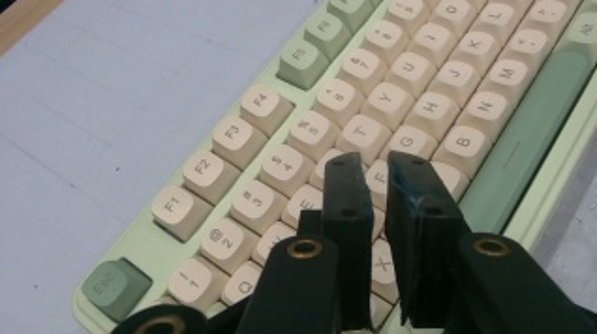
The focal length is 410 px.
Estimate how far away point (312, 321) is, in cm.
5.9
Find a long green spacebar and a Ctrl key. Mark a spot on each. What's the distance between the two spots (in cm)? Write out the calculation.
Long green spacebar: pixel (500, 181), depth ≈ 14.8 cm
Ctrl key: pixel (117, 284), depth ≈ 15.0 cm
Offset in the image plane ≈ 14.6 cm
Depth offset = 15.0 − 14.8 = 0.2 cm
Straight-line distance = √(offset in the image plane² + depth offset²) = √(14.6² + 0.2²) = 14.6 cm
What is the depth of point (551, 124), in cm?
15.4
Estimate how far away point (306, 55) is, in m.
0.181
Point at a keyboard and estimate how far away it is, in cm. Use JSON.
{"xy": [462, 77], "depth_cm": 16.8}
